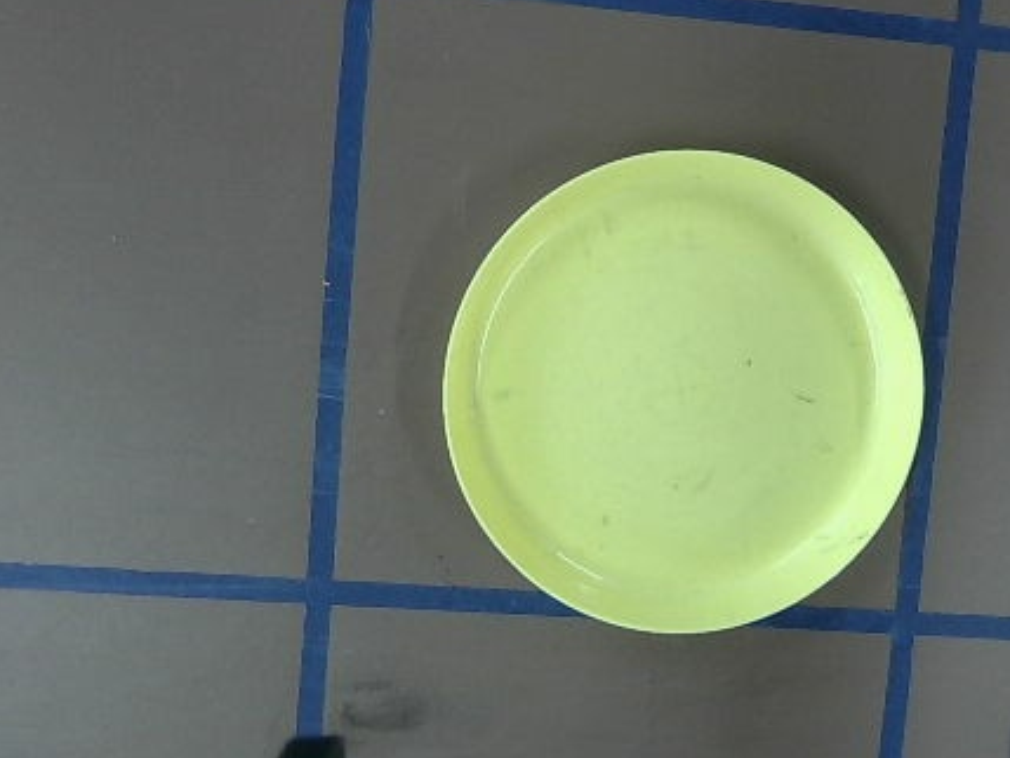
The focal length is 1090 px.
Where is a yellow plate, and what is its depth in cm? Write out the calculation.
Pixel: (686, 373)
Edge pixels: (512, 562), (853, 220)
Apparent size = sqrt((853 - 512)^2 + (562 - 220)^2) = 483 px
Physical size ≈ 18.5 cm
Depth = focal length * physical size / apparent size = 1090 * 18.5 / 483 = 41.7 cm
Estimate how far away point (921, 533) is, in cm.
44.7
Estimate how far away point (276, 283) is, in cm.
41.2
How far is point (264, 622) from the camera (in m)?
0.424
